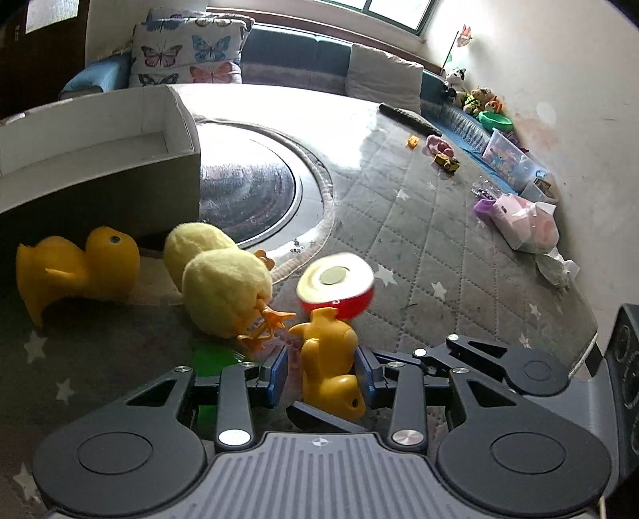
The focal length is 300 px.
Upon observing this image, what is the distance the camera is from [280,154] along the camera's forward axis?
354 millimetres

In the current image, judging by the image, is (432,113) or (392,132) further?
(432,113)

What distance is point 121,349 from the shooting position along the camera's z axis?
15.5 centimetres

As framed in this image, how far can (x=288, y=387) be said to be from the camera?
0.169 m

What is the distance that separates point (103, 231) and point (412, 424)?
0.625 ft

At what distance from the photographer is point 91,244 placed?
0.462 feet

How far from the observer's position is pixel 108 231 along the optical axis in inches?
5.93

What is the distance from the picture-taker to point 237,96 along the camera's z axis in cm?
45.0

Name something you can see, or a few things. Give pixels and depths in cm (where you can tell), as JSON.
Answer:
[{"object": "small yellow rubber duck", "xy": [330, 371], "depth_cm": 14.6}, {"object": "round black glass inset", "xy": [248, 192]}, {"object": "counter", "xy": [439, 256], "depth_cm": 31.1}]

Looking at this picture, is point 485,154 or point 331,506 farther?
point 485,154

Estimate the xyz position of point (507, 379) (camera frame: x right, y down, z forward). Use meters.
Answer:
(0.102, 0.055, 0.134)

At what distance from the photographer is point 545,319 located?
12.23 inches

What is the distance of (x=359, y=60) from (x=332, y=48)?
201 mm

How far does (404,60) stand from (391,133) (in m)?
1.774

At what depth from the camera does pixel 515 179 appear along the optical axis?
1.545 m

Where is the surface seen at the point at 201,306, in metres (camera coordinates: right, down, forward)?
(-0.062, 0.013, 0.145)

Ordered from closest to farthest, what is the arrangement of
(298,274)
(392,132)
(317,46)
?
1. (298,274)
2. (392,132)
3. (317,46)

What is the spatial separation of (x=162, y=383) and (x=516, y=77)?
2.563m
